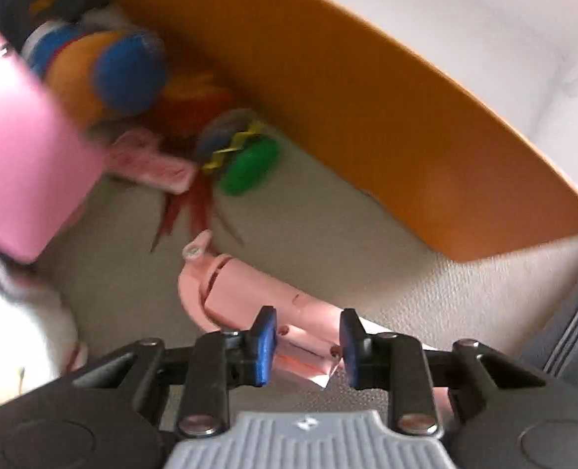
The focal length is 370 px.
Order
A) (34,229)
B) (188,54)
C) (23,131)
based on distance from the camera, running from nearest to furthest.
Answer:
(23,131), (34,229), (188,54)

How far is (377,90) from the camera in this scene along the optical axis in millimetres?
123

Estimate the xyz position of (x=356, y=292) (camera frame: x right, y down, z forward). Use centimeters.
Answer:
(4.0, 3.5, 21.9)

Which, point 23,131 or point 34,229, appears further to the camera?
point 34,229

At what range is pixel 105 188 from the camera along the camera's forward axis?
0.236 meters

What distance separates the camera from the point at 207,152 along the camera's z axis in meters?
0.194

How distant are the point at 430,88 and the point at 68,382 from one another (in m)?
0.123

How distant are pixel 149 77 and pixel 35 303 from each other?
152 millimetres

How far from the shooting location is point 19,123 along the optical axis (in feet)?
0.418

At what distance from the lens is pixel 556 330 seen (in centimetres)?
16.1

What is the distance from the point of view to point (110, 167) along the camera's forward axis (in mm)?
224

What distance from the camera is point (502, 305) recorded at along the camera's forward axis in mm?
213

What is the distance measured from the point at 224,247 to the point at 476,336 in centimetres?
16.9

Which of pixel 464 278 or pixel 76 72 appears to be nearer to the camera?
pixel 76 72

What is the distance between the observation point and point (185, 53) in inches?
8.19

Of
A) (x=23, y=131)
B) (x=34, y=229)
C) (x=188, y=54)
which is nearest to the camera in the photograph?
(x=23, y=131)

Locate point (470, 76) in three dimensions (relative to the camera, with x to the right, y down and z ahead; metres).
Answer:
(0.127, -0.114, 0.225)

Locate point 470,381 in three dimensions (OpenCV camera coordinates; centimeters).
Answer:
(3.9, 3.2, 7.0)

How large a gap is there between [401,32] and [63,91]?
0.231m

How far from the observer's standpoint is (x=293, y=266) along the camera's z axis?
0.223 m

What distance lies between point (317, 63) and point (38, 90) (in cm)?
12.3

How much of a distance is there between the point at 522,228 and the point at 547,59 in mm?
198

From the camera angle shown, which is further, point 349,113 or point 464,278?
point 464,278
